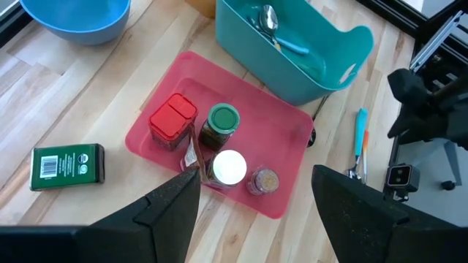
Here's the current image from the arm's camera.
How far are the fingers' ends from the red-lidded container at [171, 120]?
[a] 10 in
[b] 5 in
a
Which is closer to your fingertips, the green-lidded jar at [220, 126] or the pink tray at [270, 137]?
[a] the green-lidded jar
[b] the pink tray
a
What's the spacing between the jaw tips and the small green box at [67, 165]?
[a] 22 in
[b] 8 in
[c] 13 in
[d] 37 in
c
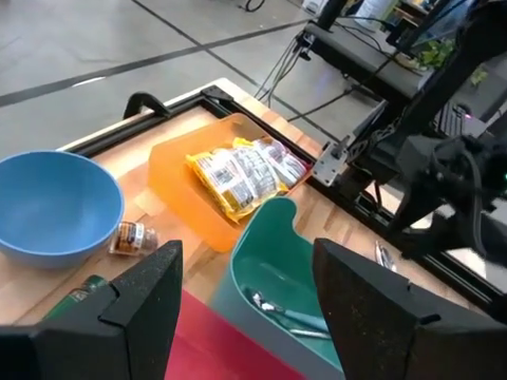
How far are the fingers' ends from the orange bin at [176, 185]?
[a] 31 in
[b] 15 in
b
